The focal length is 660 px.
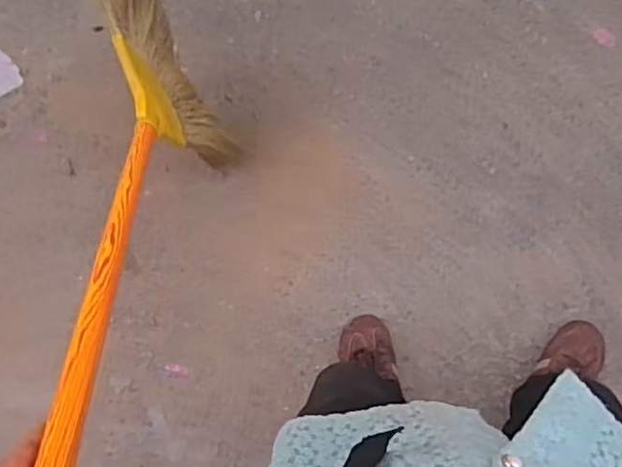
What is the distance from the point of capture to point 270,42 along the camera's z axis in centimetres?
122.1

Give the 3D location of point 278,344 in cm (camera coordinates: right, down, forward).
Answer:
(-5.9, 20.9, 122.9)

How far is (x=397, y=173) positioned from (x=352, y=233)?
13.7 centimetres

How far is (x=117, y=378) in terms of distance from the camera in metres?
1.256

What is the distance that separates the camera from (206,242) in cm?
125.8

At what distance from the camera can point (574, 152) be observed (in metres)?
1.163

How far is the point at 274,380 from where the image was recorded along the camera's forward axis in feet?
4.081

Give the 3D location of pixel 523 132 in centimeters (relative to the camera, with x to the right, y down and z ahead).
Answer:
(38.1, -18.1, 116.9)

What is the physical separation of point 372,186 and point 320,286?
209 mm

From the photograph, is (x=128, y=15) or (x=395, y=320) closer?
(x=128, y=15)

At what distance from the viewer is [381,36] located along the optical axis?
1.199 meters

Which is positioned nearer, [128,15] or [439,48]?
[128,15]

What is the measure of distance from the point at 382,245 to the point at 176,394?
0.481 meters

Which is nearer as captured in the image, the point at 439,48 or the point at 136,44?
the point at 136,44

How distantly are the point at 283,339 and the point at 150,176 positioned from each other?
1.285 feet

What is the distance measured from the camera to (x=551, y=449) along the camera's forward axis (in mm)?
486

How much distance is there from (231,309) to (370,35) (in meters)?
0.558

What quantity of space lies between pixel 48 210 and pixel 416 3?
784 millimetres

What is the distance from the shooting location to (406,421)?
57.7 cm

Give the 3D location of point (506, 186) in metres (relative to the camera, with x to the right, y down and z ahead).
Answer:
(0.353, -0.085, 1.176)

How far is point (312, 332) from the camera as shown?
122.3 centimetres
